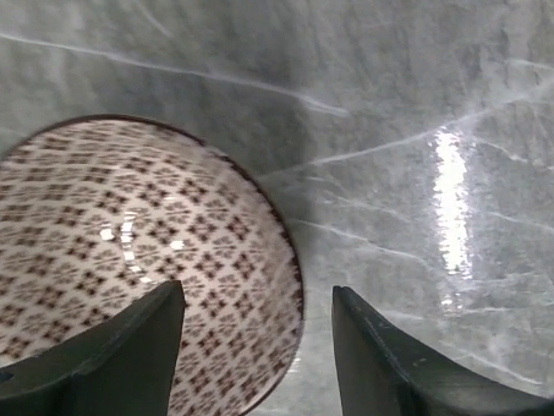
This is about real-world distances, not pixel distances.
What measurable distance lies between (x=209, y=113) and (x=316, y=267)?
0.081 metres

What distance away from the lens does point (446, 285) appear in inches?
8.25

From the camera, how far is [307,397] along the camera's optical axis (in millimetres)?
231

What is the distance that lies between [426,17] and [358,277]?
108mm

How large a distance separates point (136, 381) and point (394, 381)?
0.183 feet

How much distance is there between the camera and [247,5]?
0.189 m

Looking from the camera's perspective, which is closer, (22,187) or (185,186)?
(22,187)

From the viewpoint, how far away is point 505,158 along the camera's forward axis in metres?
0.194

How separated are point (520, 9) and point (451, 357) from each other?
0.148 m

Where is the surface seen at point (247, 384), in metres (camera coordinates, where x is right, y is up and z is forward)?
(-0.011, -0.064, 0.169)

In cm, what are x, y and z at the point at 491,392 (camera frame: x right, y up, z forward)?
(3.2, -2.7, 6.9)

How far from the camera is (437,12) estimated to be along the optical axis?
0.183 meters

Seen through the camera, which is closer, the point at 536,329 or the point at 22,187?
the point at 22,187

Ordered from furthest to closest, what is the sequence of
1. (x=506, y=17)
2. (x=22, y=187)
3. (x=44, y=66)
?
(x=44, y=66) → (x=506, y=17) → (x=22, y=187)

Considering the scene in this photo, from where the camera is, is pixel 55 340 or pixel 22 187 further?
pixel 55 340

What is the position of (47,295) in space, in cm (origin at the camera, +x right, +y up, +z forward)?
(-9.0, -3.4, 18.5)

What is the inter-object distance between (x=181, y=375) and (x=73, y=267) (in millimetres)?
63

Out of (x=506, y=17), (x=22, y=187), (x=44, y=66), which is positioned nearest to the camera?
(x=22, y=187)

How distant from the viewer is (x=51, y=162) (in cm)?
16.0

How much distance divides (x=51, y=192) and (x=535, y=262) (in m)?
0.197

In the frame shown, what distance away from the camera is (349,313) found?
11.8 cm

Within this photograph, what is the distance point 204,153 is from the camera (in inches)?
5.81

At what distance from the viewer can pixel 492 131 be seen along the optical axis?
19.2 centimetres
